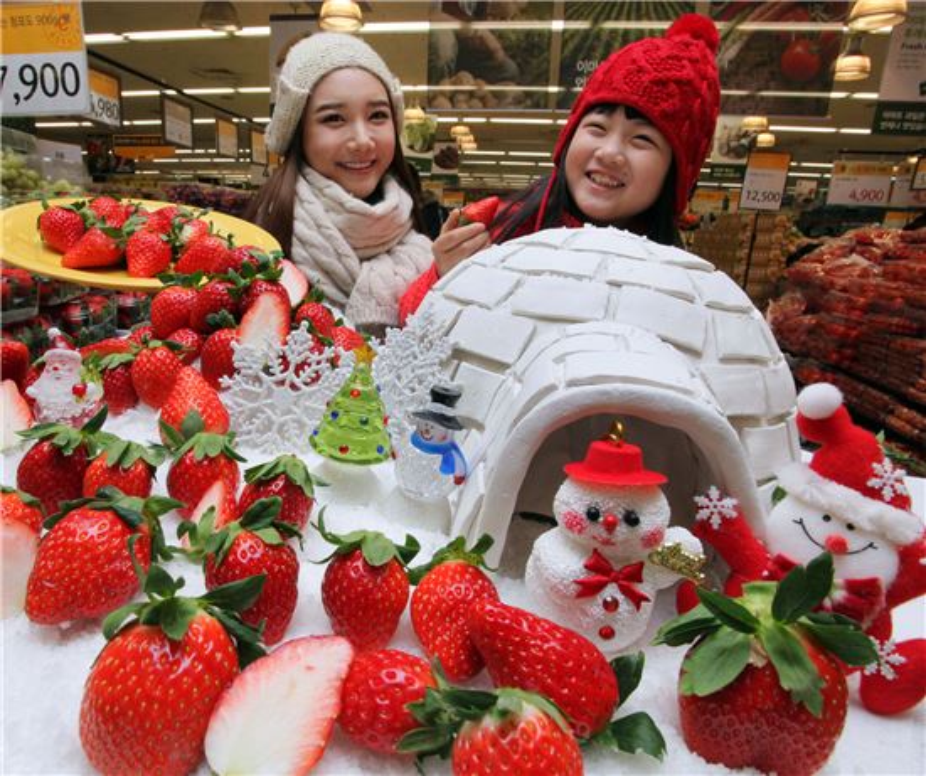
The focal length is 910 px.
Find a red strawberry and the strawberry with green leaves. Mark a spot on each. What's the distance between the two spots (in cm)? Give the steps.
Red strawberry: at (766, 674), depth ≈ 24.8 cm
Strawberry with green leaves: at (93, 556), depth ≈ 29.0 cm
Offset across the image ≈ 20.2 cm
Depth offset = 29.0 - 24.8 = 4.2 cm
Total distance = √(offset across the image² + depth offset²) = √(20.2² + 4.2²) = 20.6 cm
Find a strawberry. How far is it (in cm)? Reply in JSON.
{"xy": [494, 733], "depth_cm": 23.3}
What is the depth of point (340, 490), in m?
0.398
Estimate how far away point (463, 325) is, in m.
0.398
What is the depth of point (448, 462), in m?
0.367
